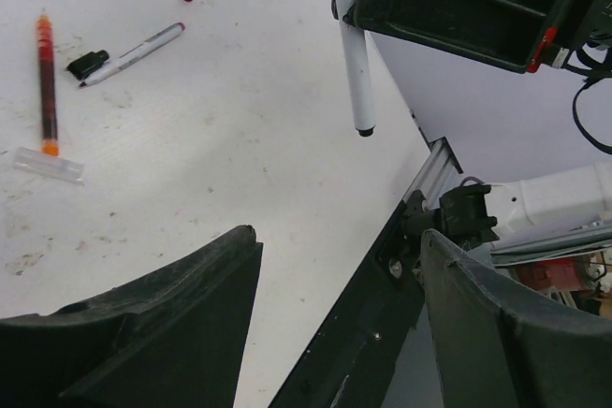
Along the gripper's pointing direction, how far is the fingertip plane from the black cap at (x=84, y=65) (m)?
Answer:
0.197
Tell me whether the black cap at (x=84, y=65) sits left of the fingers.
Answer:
yes
